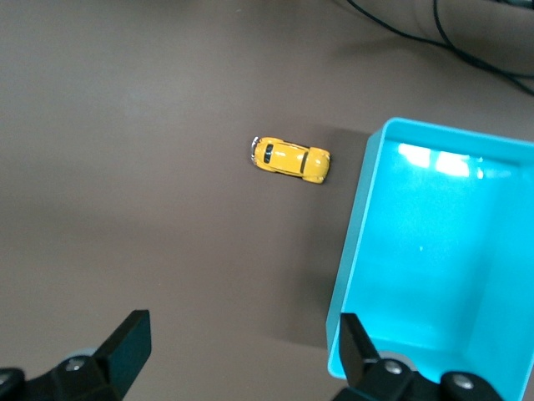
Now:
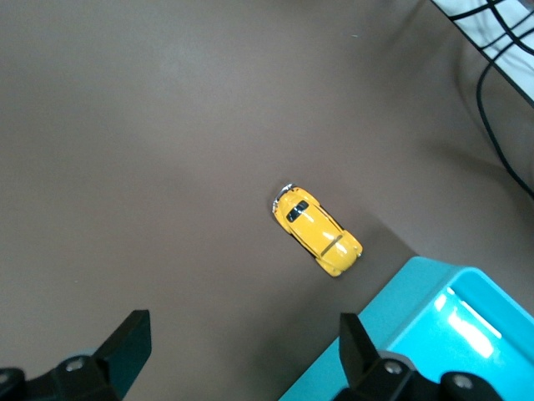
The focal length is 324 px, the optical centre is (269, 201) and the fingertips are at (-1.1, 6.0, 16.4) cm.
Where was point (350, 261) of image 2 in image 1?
[325, 166]
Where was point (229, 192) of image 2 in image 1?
[219, 169]
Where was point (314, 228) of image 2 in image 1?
[287, 158]
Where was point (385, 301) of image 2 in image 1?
[363, 177]
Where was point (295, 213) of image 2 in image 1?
[268, 155]
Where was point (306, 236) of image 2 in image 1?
[286, 166]
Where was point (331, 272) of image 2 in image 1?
[317, 181]
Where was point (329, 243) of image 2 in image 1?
[301, 161]
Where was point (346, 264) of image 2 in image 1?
[324, 169]
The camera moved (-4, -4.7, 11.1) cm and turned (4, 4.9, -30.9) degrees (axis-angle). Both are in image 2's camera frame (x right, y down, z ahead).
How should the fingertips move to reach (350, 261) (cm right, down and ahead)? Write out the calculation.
In image 1: (325, 166)
Lens distortion: small
Corrected for the turn = (325, 166) rotated by (-4, -4.9, 30.9) degrees = (302, 214)
Parallax in x = 302 - 350 = -48 px
Pixels from centre = 302 - 269 = 33 px
Depth = (focal length * move right - pixels from centre * move ahead) / parallax = (324 * (-4) - 33 * 11.1) / (-48) = (-1296 - 366.3) / (-48) = -1662.3 / (-48) = 34.6 cm
Right of the camera = (x - centre x) * depth / focal length = (350 - 269) * 34.6 / 324 = 8.7 cm
Down from the camera = (y - centre y) * depth / focal length = (261 - 201) * 34.6 / 324 = 6.4 cm
From the fingertips = (right, down, depth) - fingertips = (8.7, 6.4, 34.6) - (-1.1, 6.0, 16.4) = (9.8, 0.4, 18.2) cm
If I closed now, would that point be between the fingertips? no
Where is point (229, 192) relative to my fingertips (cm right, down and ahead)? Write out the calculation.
In image 1: (219, 169)
Lens distortion: small
Corrected for the turn = (219, 169) rotated by (-4, -4.9, 30.9) degrees = (210, 162)
Parallax in y = 162 - 192 = -30 px
Pixels from centre = 162 - 201 = -39 px
Depth = (focal length * move down - pixels from centre * move ahead) / parallax = (324 * (-4.7) - (-39) * 11.1) / (-30) = (-1522.8 - (-432.9)) / (-30) = -1089.9 / (-30) = 36.3 cm
Right of the camera = (x - centre x) * depth / focal length = (229 - 269) * 36.3 / 324 = -4.5 cm
Down from the camera = (y - centre y) * depth / focal length = (192 - 201) * 36.3 / 324 = -1.0 cm
From the fingertips = (right, down, depth) - fingertips = (-4.5, -1.0, 36.3) - (-1.1, 6.0, 16.4) = (-3.4, -7.0, 19.9) cm
If I closed now, would that point be between the fingertips? no
